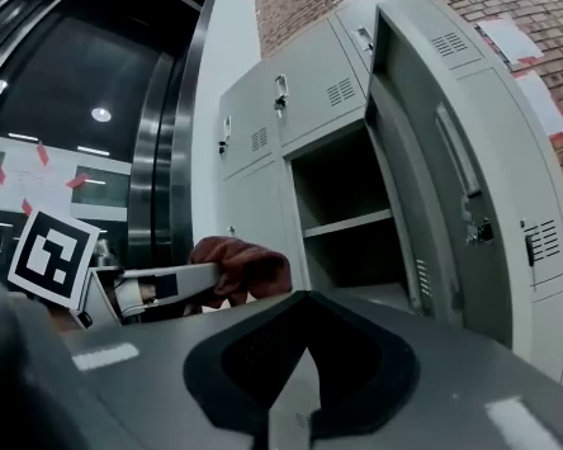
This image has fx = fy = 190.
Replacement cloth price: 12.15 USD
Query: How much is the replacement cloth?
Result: The replacement cloth costs 12.15 USD.
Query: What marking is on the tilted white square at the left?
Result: A black-and-white square marker pattern
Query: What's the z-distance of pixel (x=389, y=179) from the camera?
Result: Approx. 33.0 centimeters.
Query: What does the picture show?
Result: A wrist or gripper camera view over a dark surface shows a reddish-brown cloth in front of grey lockers, with one locker open.
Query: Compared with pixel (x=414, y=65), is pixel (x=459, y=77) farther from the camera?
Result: Yes.
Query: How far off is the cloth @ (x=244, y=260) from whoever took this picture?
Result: Approx. 19.6 centimeters.
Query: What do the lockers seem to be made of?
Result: They seem to be made of painted metal.
